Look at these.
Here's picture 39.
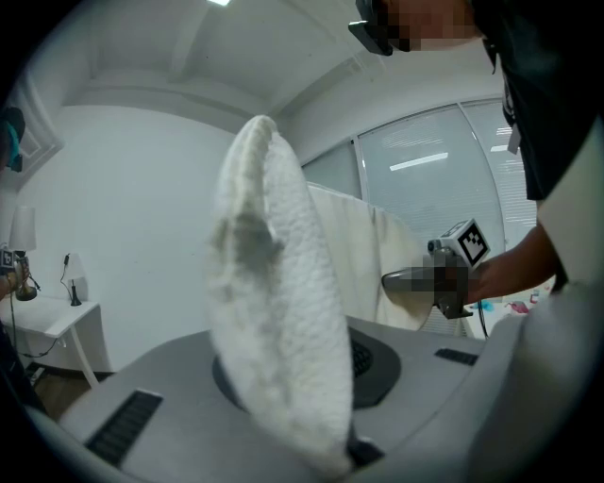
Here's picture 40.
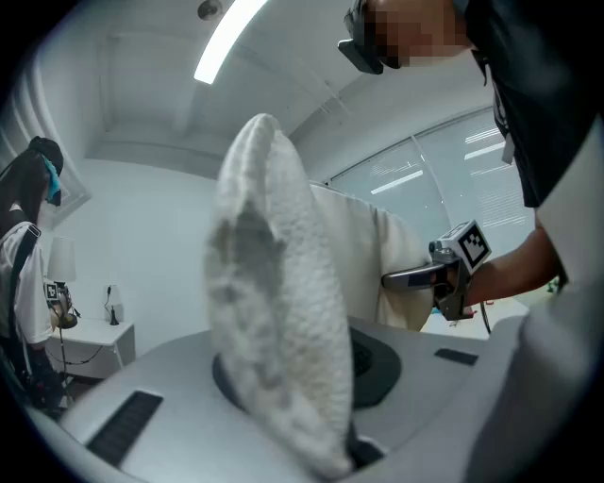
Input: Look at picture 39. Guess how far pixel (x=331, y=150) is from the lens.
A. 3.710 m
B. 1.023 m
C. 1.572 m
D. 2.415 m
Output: C
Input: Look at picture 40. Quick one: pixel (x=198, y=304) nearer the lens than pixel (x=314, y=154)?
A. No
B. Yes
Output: B
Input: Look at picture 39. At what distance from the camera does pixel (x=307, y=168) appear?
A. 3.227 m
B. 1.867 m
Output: B
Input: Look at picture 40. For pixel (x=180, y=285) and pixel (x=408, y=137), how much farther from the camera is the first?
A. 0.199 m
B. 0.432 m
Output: A
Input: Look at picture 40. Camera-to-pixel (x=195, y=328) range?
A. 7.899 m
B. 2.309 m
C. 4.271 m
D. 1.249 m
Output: D
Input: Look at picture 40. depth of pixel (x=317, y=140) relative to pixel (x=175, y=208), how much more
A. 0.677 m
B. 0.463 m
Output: A
